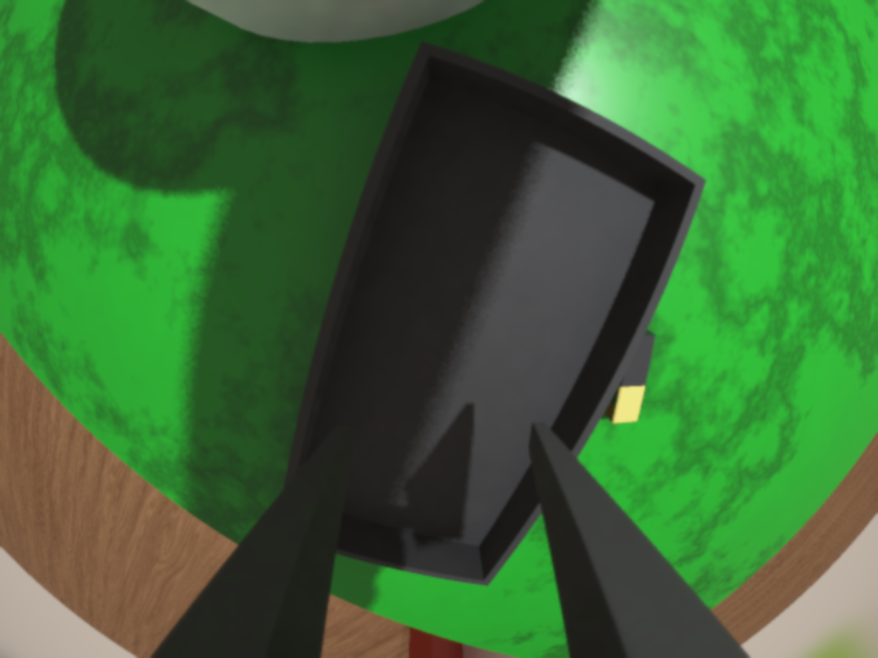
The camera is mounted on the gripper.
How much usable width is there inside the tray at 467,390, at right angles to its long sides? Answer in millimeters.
124
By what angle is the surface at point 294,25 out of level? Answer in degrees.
84
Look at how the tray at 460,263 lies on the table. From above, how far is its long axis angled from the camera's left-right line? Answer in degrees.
70
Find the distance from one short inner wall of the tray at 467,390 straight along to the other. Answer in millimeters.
245
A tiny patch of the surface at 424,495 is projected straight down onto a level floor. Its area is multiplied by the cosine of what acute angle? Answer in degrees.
0
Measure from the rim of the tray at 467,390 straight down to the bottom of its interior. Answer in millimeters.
30
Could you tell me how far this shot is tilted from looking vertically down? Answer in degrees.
18
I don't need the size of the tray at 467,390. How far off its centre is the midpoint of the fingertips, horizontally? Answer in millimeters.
13
